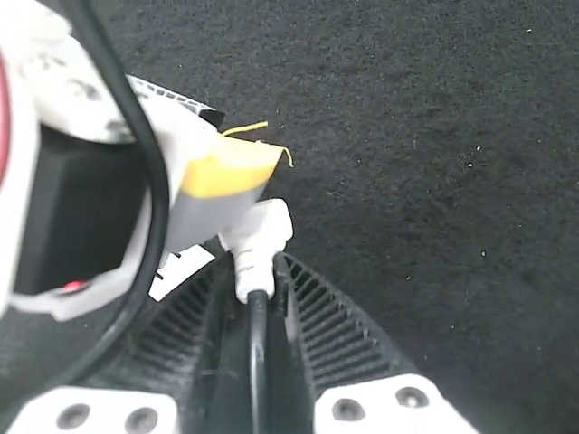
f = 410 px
Looking at pixel (58, 190) and the white two-prong plug at (259, 231), the camera sits closer to pixel (58, 190).
Measured from the camera, pixel (564, 42) is 22.1 cm away.
Pixel (429, 171) sits 20.6 cm from the camera.
The estimated depth of pixel (427, 47) from the camera is 22.6 cm.
